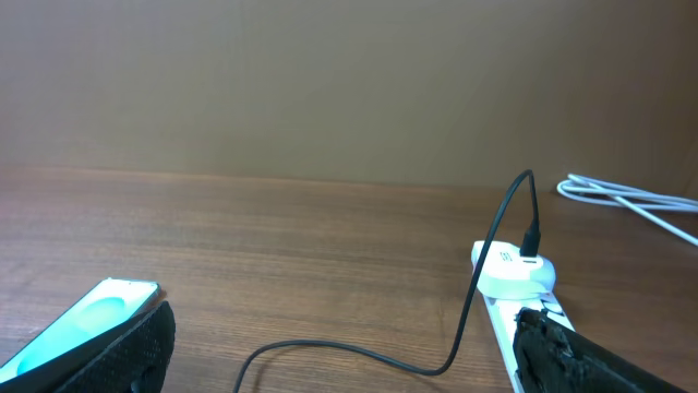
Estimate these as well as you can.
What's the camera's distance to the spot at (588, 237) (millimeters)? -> Approximately 482 mm.
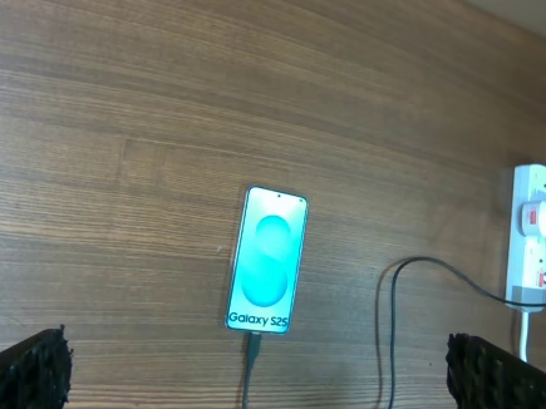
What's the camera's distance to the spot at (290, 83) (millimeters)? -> Approximately 452 mm.
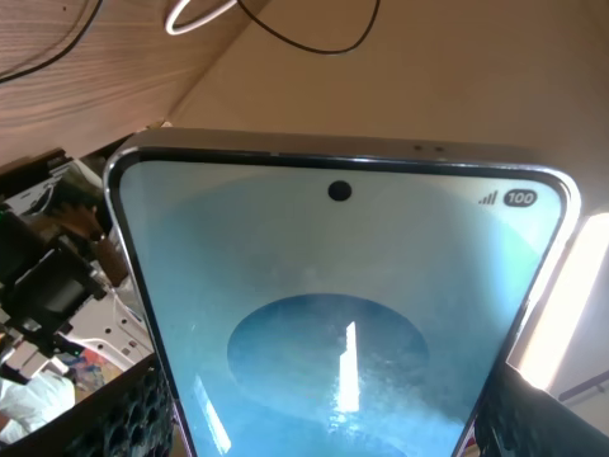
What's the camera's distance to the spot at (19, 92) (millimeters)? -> Approximately 362 mm.
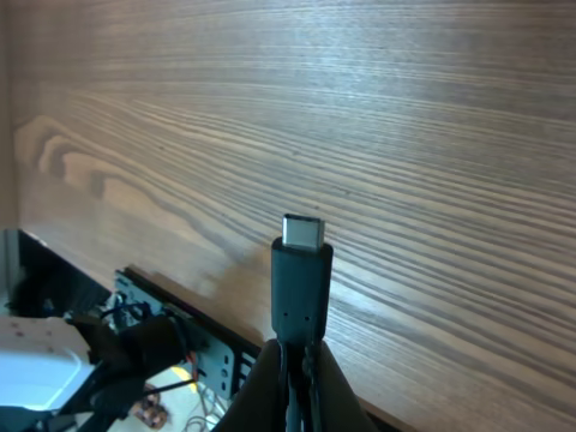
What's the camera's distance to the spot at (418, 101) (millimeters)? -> Approximately 282 mm.
